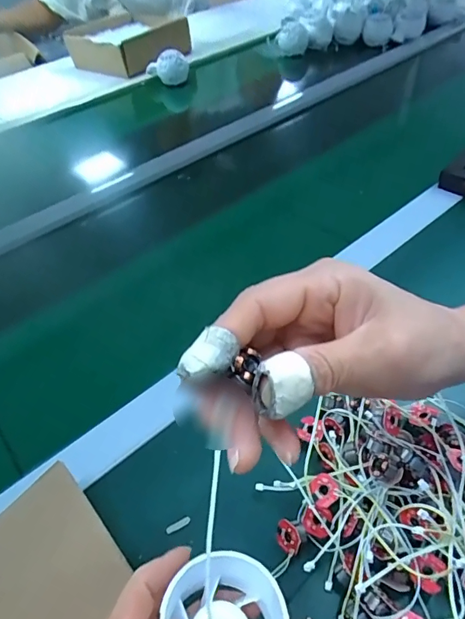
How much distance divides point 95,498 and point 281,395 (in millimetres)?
226

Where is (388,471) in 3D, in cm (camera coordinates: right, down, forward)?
(9.8, 10.2, 27.5)

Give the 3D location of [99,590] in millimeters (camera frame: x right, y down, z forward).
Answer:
(-71, 151, 235)

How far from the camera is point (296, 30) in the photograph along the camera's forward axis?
3.300ft

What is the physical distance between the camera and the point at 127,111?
1.029 m

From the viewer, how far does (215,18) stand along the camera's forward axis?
4.518 feet

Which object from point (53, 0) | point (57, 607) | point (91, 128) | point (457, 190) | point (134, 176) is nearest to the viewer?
point (57, 607)

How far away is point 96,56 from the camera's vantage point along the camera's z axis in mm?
964

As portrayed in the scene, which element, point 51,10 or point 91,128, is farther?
point 51,10

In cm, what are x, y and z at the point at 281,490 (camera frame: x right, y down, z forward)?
(3.5, 12.7, 30.7)

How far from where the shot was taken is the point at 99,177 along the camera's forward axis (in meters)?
1.227

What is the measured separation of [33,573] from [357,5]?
125.0 centimetres

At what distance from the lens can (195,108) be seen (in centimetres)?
165.3

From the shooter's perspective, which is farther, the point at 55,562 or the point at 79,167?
the point at 79,167

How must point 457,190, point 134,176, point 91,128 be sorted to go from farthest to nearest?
1. point 91,128
2. point 134,176
3. point 457,190

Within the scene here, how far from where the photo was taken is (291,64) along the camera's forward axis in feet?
3.413

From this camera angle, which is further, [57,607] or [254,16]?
[254,16]

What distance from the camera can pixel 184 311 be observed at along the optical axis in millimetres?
755

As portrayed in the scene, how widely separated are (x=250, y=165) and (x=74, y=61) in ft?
1.801

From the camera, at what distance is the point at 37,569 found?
0.251 m

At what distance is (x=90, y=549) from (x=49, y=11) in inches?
64.46

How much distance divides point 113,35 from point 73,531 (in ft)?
3.736

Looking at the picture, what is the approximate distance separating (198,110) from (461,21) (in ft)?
3.043
